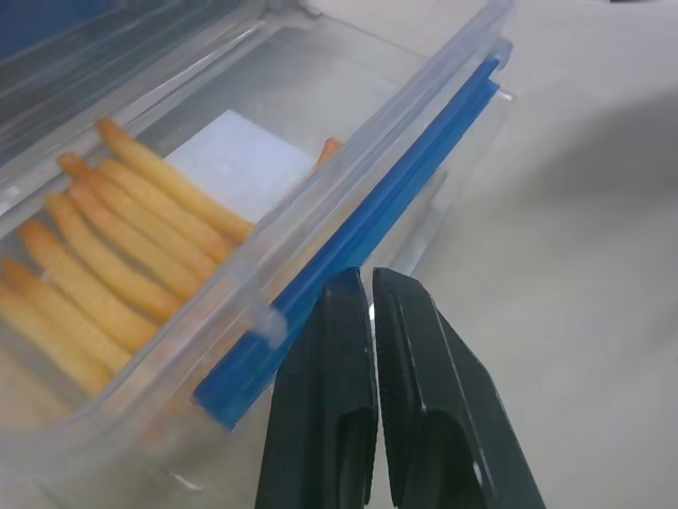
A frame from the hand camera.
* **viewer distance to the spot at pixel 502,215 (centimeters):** 20
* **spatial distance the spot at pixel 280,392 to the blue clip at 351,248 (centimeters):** 7
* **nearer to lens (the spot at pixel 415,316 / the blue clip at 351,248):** spot at pixel 415,316
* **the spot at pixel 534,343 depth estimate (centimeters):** 16
